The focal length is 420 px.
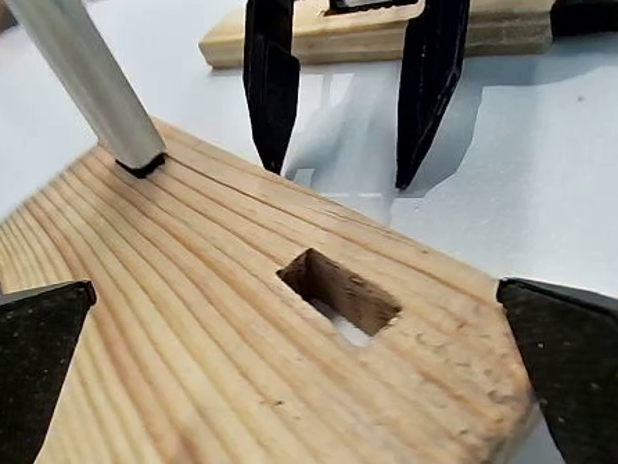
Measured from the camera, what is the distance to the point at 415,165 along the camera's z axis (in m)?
0.169

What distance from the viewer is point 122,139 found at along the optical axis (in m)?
0.203

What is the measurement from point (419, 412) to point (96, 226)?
17.1 centimetres

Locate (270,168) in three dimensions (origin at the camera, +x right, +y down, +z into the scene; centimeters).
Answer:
(-1.8, -2.9, 19.4)

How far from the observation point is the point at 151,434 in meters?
0.105

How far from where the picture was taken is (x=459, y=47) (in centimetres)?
15.8

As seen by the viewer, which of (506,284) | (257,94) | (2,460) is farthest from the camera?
(257,94)

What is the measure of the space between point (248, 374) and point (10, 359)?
0.056 meters

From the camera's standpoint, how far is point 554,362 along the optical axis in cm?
7.9

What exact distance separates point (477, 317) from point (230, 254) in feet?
0.269

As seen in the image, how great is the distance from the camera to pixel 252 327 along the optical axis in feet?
0.390

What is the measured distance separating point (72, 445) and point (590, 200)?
0.591 ft

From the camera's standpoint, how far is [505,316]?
9.8 cm

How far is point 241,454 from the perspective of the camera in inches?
3.68

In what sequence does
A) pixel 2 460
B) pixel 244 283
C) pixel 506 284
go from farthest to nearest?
pixel 244 283 → pixel 506 284 → pixel 2 460

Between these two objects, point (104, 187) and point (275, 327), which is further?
point (104, 187)

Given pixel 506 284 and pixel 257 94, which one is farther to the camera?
pixel 257 94

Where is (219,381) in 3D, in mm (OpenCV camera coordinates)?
(-24, 41, 110)

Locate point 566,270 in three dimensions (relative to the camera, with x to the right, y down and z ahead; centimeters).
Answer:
(7.8, 1.2, 13.3)

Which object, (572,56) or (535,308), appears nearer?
(535,308)

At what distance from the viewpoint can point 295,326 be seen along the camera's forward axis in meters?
0.114

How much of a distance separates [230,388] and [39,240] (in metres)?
0.158

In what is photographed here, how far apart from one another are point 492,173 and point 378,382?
108 millimetres
